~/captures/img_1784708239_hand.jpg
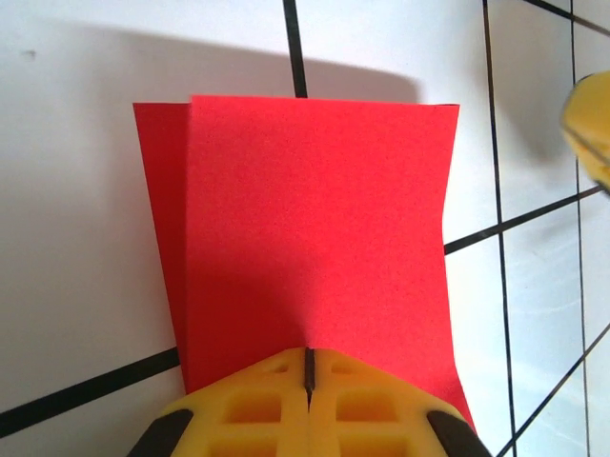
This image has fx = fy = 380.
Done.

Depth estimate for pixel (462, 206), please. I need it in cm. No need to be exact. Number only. 13
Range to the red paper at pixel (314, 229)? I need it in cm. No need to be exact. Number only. 9
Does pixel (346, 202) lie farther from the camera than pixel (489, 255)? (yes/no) No.
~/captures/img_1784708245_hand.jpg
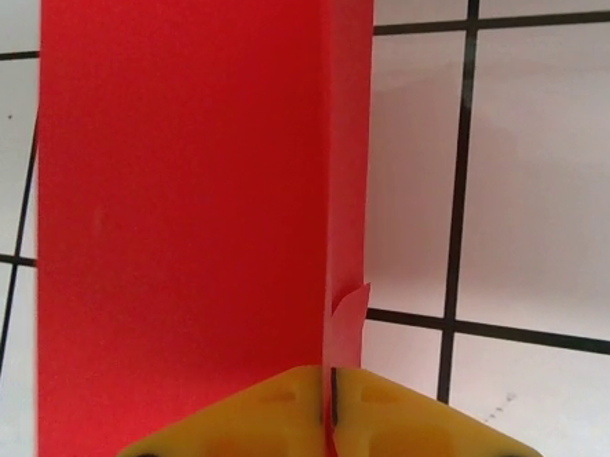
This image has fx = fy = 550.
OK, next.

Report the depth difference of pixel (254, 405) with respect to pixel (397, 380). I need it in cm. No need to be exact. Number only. -10
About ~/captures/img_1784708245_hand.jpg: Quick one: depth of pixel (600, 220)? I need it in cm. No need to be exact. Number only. 16
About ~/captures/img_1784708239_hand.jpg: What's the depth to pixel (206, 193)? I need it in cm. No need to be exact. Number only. 7
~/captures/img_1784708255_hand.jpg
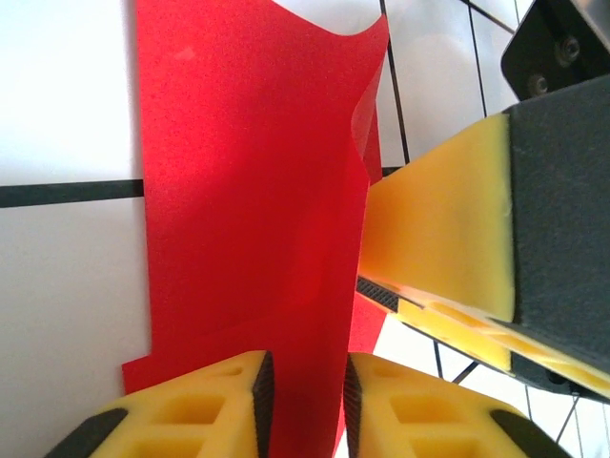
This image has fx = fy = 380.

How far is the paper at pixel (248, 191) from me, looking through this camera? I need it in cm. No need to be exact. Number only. 10
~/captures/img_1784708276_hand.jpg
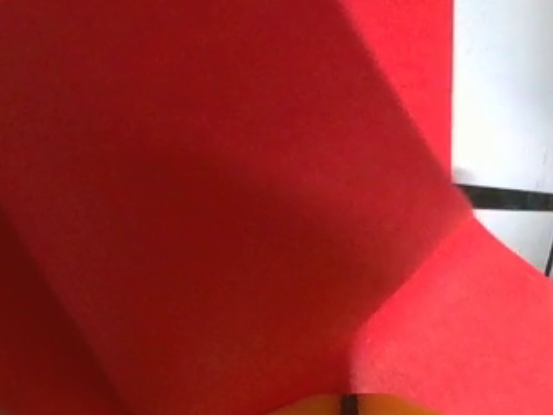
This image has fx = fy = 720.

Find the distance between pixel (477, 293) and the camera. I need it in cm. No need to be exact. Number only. 12
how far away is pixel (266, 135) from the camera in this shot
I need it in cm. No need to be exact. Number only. 7
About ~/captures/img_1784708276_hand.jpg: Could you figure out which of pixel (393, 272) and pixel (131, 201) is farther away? pixel (393, 272)
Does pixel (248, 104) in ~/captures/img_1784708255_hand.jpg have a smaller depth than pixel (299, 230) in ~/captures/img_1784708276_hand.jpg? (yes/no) No.
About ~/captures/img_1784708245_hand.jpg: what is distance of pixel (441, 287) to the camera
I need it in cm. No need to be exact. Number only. 18
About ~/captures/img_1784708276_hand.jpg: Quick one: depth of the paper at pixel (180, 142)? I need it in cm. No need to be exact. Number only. 6
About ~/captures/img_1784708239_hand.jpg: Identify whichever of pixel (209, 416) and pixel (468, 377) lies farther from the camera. pixel (468, 377)
